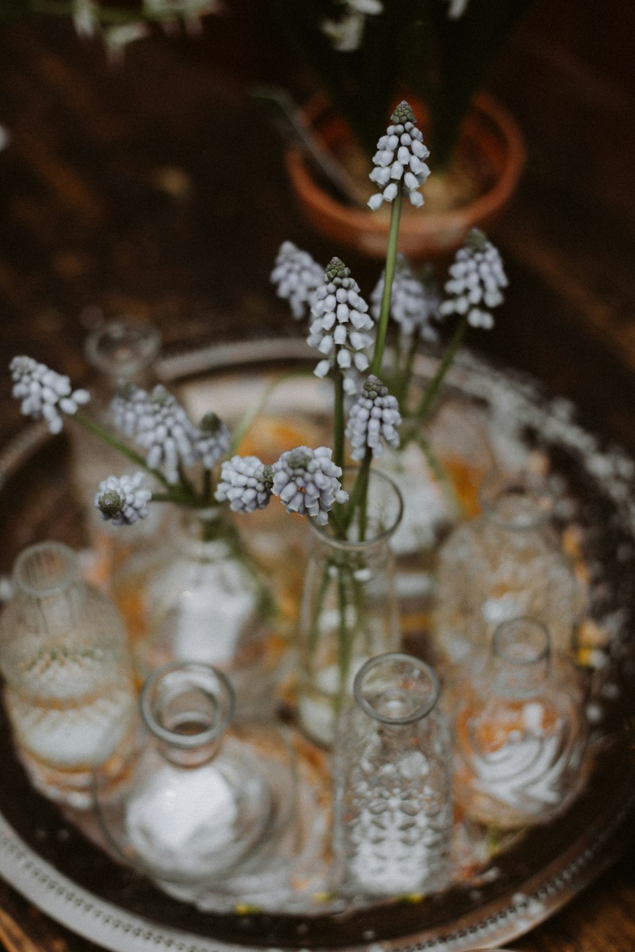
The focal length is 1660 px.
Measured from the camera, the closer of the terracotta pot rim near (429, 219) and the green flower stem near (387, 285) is the green flower stem.
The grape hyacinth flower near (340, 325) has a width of 2.3 cm.
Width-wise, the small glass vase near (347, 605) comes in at 4.3 cm.
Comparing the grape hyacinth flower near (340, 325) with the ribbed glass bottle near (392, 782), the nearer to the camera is the grape hyacinth flower.
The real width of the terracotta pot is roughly 12.6 cm.
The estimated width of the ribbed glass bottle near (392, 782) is 4.9 cm.
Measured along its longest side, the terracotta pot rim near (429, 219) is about 12.3 cm.
